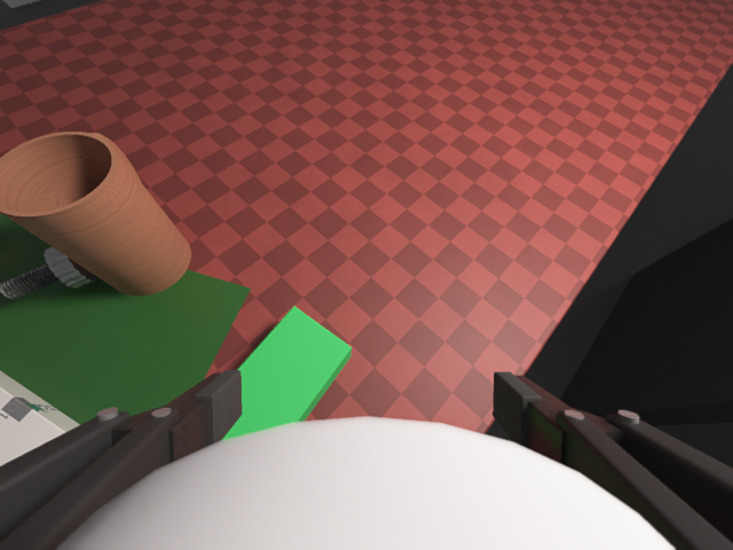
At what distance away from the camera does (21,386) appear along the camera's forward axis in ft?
0.781

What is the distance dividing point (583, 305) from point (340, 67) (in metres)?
1.316

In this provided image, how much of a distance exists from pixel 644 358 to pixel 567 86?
80.1 cm

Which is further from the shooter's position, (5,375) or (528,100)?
(528,100)

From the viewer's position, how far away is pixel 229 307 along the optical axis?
0.282m

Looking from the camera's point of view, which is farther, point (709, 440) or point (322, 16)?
point (709, 440)

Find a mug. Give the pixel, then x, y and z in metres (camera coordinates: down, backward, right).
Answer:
(99,221), at (-0.034, -0.203, -0.173)

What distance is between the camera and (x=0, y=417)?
209 millimetres

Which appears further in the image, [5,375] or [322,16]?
[322,16]

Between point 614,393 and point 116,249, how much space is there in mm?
1136

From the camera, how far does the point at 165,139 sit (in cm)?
37.4

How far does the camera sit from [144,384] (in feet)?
0.814

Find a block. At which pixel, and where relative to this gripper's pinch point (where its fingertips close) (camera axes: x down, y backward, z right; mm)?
[288,374], offset (24, -102, -57)

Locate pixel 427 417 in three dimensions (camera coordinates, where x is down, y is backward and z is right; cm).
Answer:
(11.4, -25.2, 4.9)

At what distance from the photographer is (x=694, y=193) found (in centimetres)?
164.2

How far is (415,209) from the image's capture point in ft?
1.150

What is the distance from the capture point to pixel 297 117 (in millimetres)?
408

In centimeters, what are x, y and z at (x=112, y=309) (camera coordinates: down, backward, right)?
(3.1, -27.4, -22.2)

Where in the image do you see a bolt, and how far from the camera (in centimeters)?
[48, 275], 26.0 centimeters

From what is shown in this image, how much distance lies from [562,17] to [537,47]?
0.451 feet
